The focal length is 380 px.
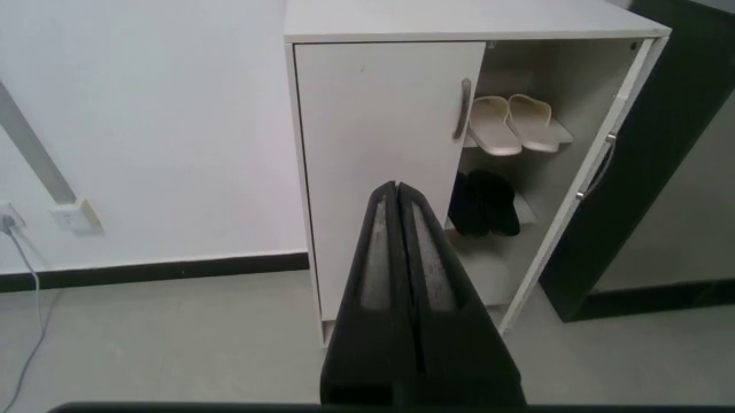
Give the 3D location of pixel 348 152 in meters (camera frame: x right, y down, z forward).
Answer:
(-0.025, -0.082, 0.543)

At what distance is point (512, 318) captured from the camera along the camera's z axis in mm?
934

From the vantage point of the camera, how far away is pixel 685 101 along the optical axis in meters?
0.629

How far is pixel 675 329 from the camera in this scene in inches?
40.59

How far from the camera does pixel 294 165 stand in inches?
34.36

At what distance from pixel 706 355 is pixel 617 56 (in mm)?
919

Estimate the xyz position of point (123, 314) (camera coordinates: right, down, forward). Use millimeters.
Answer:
(-644, 283, 990)

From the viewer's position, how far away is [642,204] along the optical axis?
0.720 meters

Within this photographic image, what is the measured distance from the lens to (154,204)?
0.895 m

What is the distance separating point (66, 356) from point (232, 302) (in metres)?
0.403

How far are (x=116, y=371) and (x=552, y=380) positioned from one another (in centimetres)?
106.6

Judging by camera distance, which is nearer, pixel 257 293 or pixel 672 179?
pixel 672 179

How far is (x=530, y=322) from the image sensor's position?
1.021 m

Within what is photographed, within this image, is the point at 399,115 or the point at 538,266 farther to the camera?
the point at 538,266

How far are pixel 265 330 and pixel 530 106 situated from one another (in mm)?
808

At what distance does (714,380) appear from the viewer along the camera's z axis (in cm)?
94.2
